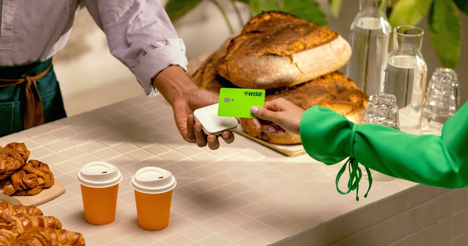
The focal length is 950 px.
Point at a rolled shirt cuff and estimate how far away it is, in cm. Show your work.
Position in the image: (160, 62)
Endpoints: (139, 83), (182, 40)
Size in pixels = √((182 − 139)² + (83 − 40)²) = 61 px
Physical size ≈ 11.7 cm
Distance = focal length × physical size ÷ size in pixels = 950 × 11.7 ÷ 61 = 182.2 cm
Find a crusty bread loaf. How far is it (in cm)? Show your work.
Position in the image: (284, 67)
Endpoints: (192, 59), (366, 95)
Size in pixels = √((366 − 192)² + (95 − 59)²) = 178 px
Physical size ≈ 35.9 cm
Distance = focal length × physical size ÷ size in pixels = 950 × 35.9 ÷ 178 = 191.6 cm
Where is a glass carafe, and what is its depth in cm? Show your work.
Position in the image: (406, 76)
Endpoints: (404, 25), (408, 130)
Size in pixels = √((408 − 404)² + (130 − 25)²) = 105 px
Physical size ≈ 20.9 cm
Distance = focal length × physical size ÷ size in pixels = 950 × 20.9 ÷ 105 = 189.1 cm
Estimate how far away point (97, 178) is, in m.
1.52
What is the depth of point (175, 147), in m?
1.83
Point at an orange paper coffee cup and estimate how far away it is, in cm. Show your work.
Position in the image: (99, 191)
Endpoints: (99, 162), (99, 224)
Size in pixels = 224 − 162 = 62 px
Physical size ≈ 10.1 cm
Distance = focal length × physical size ÷ size in pixels = 950 × 10.1 ÷ 62 = 154.8 cm
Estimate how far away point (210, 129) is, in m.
1.63
